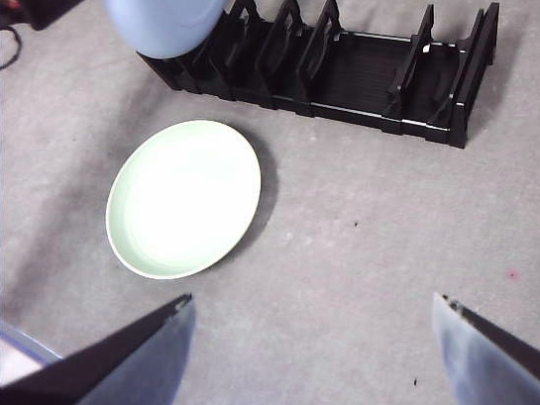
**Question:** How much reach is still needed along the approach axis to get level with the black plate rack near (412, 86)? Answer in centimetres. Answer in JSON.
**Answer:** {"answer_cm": 40.8}

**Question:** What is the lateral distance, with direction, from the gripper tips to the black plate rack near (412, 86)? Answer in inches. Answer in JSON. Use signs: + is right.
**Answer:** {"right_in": 4.0}

